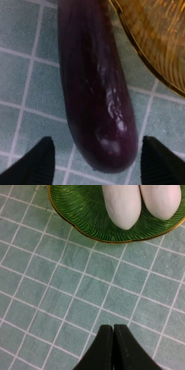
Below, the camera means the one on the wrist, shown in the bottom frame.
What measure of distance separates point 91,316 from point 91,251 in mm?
102

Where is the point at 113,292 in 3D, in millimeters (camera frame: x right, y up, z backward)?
(33, -23, -353)

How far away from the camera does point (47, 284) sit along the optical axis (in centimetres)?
38.2

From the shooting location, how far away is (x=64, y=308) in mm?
367

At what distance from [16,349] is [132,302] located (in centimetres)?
19.8

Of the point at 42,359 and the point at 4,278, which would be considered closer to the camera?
the point at 42,359

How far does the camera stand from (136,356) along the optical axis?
0.083 metres

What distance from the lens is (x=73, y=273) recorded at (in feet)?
1.232

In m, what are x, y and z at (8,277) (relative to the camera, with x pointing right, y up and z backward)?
(-0.141, -0.001, -0.403)

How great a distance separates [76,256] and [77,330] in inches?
4.59

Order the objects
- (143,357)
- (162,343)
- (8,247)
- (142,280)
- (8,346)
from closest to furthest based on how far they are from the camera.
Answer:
(143,357)
(162,343)
(142,280)
(8,346)
(8,247)

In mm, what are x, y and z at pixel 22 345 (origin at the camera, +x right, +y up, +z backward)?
(-110, -106, -372)

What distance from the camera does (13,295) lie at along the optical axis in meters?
0.394

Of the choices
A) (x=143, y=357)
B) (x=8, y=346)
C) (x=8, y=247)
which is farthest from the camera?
(x=8, y=247)

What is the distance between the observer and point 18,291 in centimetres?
39.3

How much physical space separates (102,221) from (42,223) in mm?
107

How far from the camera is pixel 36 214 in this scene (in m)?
0.415

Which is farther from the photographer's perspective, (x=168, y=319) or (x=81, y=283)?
(x=81, y=283)

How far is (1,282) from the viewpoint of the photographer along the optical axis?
15.90 inches

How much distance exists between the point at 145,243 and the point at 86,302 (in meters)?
0.127

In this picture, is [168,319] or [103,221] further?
[103,221]

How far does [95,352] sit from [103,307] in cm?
26.7

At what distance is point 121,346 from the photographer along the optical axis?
3.57 inches
